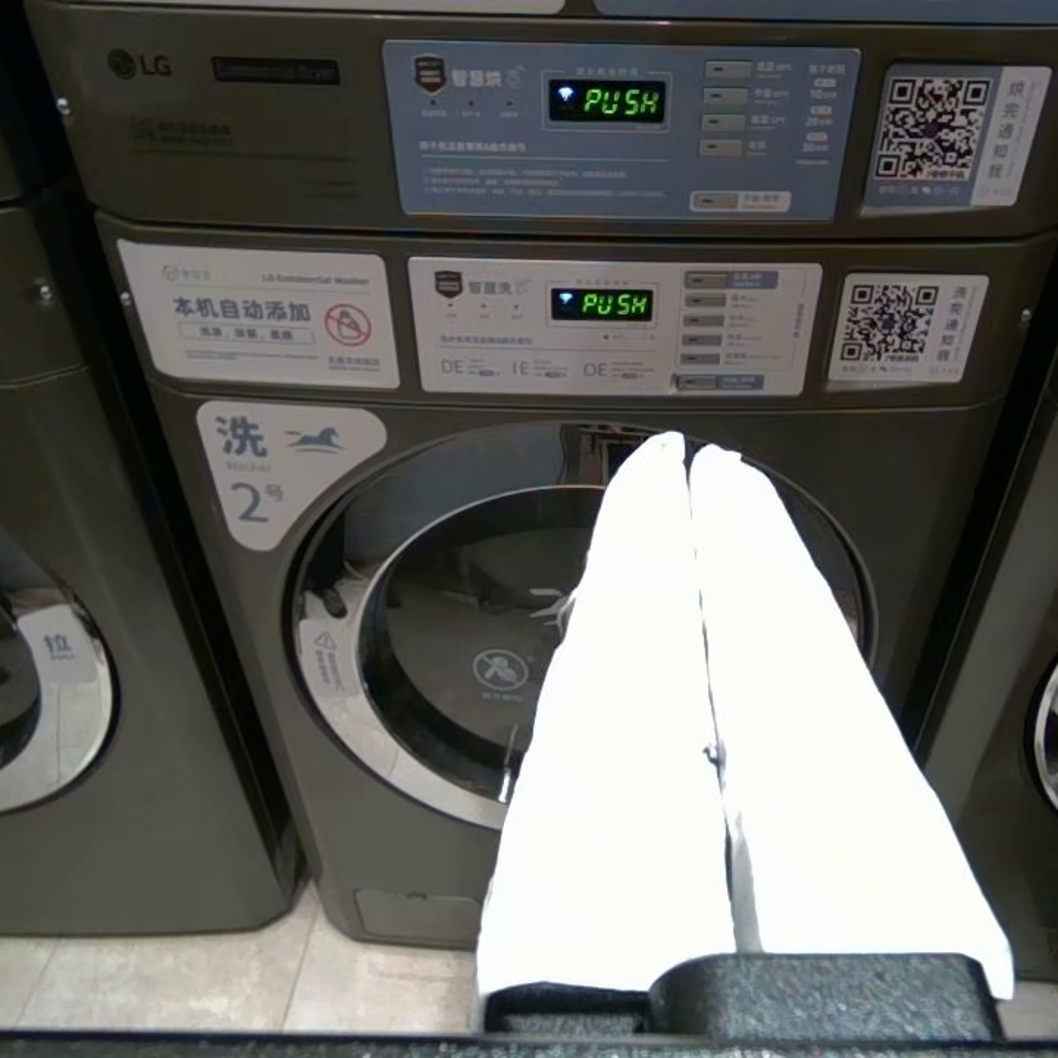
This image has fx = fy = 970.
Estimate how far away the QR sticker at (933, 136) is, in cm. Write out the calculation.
True size ≈ 6.1 cm
Endpoints: (931, 180), (936, 77)
Size in pixels = √((936 - 931)² + (180 - 77)²) = 103 px
Distance from the camera = focal length · true size / size in pixels = 970 · 6.1 / 103 = 57.4 cm
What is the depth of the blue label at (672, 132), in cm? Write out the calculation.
True size ≈ 28.1 cm
Endpoints: (393, 128), (847, 135)
Size in pixels = √((847 - 393)² + (135 - 128)²) = 454 px
Distance from the camera = focal length · true size / size in pixels = 970 · 28.1 / 454 = 60.0 cm
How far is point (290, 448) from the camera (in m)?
0.758
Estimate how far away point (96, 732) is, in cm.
100.1
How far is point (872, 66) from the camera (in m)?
0.572
